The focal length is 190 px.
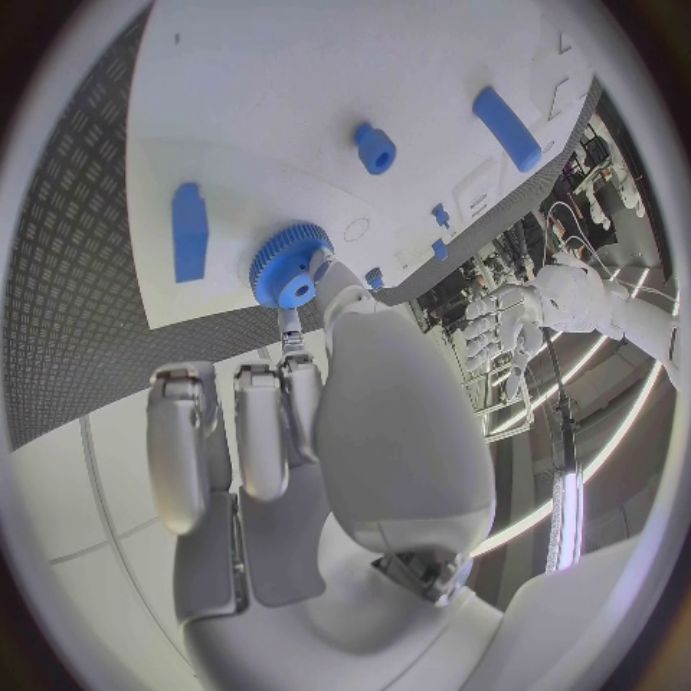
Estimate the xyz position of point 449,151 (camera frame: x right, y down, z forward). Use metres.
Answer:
(0.079, -0.111, 0.099)

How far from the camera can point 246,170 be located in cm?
6.2

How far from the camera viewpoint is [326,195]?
0.098m

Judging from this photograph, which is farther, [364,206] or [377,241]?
[377,241]

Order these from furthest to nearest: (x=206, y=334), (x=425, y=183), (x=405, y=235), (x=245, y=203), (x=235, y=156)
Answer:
(x=405, y=235)
(x=206, y=334)
(x=425, y=183)
(x=245, y=203)
(x=235, y=156)

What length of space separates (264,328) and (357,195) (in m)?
0.166

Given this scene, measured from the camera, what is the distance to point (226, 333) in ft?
0.590

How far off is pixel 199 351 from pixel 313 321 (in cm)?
17.9

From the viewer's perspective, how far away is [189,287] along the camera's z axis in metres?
0.097

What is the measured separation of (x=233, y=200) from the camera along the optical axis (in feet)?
0.233

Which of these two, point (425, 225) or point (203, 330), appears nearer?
point (203, 330)

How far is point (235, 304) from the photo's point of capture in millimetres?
143

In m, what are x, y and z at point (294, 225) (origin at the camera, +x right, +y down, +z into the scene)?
(-0.027, -0.058, 0.106)

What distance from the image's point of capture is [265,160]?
63 mm

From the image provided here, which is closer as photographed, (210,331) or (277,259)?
(277,259)

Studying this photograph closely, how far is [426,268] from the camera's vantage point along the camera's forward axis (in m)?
0.385

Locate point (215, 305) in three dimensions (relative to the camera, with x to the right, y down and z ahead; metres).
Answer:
(-0.094, -0.024, 0.129)

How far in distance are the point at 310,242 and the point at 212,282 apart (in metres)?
0.066

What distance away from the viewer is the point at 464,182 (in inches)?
5.39

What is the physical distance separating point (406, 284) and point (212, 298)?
403mm

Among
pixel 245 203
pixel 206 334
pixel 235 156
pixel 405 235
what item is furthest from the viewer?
pixel 405 235

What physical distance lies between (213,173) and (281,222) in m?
0.048

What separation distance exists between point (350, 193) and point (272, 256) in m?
0.056
